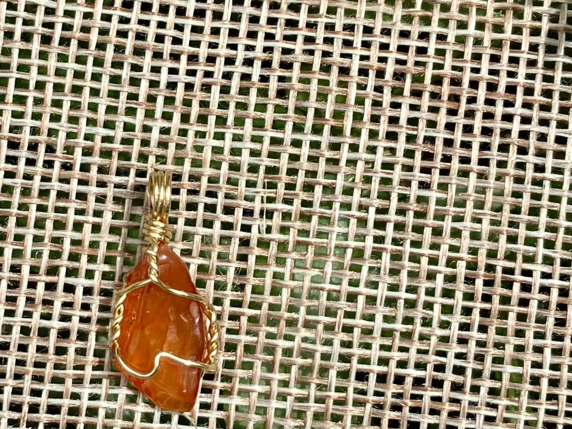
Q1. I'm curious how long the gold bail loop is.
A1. approximately 1.2 centimeters

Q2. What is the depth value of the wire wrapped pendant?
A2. approximately 23.9 centimeters

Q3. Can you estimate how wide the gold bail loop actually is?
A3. approximately 0.4 centimeters

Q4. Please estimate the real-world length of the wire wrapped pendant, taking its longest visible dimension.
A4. approximately 3.5 centimeters

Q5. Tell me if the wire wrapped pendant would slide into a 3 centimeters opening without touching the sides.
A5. yes

